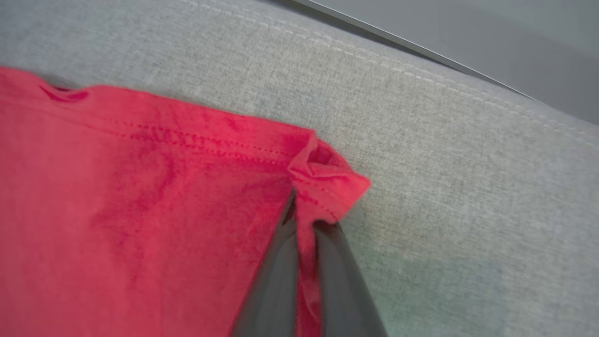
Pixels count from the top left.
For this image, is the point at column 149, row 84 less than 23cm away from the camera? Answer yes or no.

yes

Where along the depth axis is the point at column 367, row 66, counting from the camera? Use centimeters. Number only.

10.9

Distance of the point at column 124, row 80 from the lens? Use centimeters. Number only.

11.9

